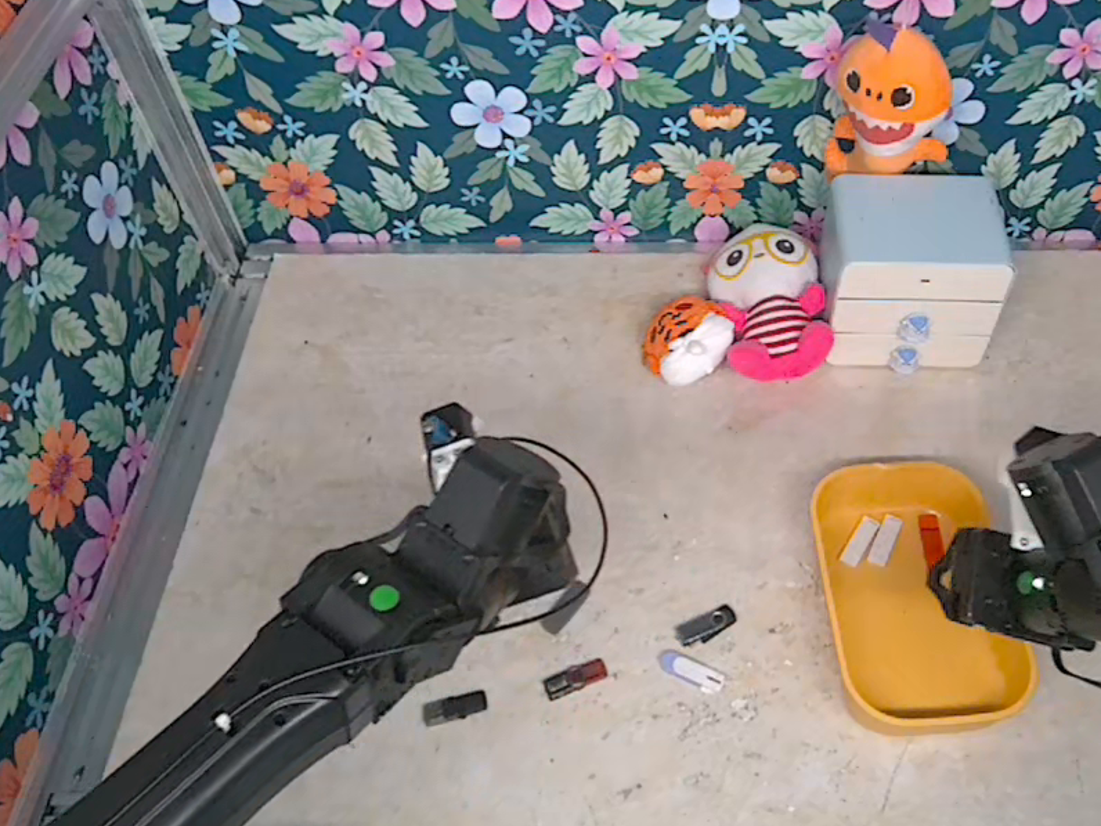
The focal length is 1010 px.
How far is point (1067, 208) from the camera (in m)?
1.225
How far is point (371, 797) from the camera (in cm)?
83.5
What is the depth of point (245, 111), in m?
1.117
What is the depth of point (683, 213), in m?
1.234
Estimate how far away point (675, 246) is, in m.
1.266
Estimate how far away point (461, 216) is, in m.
1.234
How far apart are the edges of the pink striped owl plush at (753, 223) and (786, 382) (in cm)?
18.3
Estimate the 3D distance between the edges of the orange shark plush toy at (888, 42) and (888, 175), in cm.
13.6
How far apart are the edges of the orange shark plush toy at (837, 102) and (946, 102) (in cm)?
10.5
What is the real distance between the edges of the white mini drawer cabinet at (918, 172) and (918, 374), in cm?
21.5
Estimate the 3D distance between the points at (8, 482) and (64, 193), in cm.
27.5
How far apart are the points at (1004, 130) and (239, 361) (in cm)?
89.8
